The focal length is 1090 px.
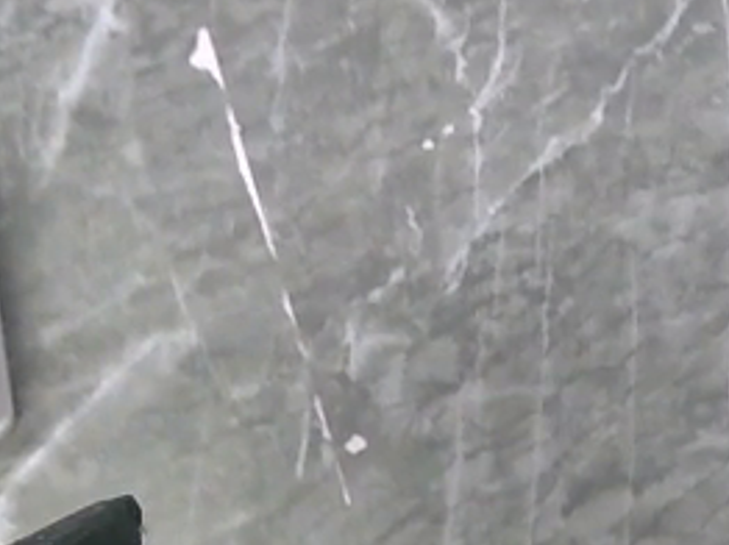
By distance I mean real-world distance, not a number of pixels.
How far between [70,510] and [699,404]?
0.738 ft

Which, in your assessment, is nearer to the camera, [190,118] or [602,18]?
[190,118]

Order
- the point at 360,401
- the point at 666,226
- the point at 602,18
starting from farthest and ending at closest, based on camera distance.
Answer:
1. the point at 602,18
2. the point at 666,226
3. the point at 360,401

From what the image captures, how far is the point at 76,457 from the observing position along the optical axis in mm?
374

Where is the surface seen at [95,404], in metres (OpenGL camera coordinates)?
(-0.091, -0.046, -0.381)

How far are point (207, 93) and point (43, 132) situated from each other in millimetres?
61

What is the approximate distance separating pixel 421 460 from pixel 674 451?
0.307ft

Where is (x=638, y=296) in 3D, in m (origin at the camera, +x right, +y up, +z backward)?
(0.105, -0.009, -0.408)

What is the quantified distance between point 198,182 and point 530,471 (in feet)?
0.53

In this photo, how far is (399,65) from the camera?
0.44 metres

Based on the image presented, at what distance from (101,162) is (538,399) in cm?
18.1

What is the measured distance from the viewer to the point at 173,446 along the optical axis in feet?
1.24

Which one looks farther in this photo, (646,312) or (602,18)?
(602,18)

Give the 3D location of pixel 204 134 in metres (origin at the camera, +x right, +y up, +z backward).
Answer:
(-0.058, 0.050, -0.423)

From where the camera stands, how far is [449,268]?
0.41m

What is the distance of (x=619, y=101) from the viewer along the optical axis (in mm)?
441

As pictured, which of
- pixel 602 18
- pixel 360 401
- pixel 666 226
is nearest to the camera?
pixel 360 401

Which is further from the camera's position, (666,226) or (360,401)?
(666,226)

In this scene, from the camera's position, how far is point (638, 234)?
41.8 cm

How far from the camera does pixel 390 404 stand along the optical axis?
387 millimetres

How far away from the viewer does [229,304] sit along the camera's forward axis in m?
0.40

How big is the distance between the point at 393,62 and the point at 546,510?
0.607 ft

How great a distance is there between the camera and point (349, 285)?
1.324 ft
